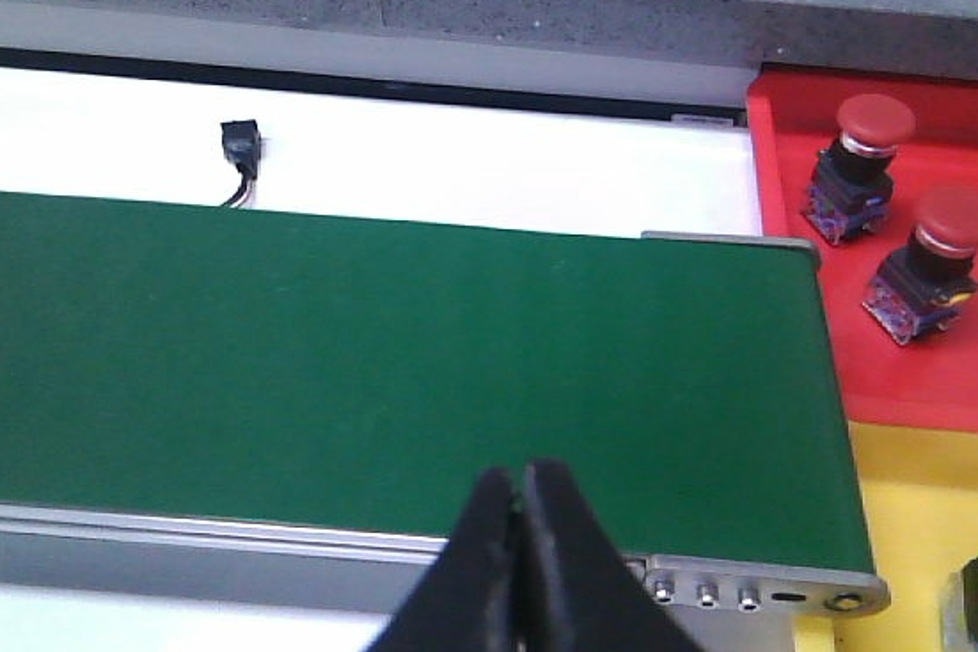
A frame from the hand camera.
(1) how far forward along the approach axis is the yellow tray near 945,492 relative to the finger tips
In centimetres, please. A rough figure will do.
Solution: 23
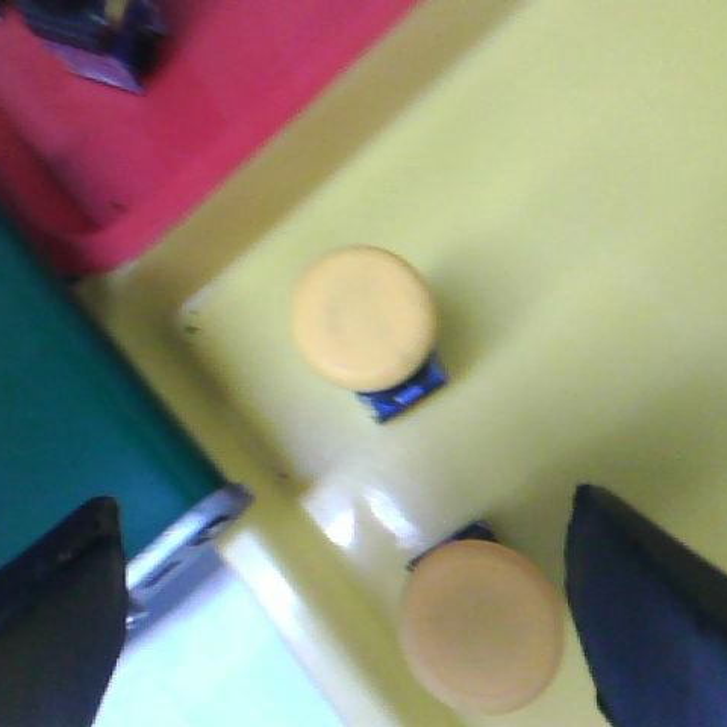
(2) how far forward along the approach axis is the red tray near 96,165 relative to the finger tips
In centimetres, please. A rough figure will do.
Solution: 20
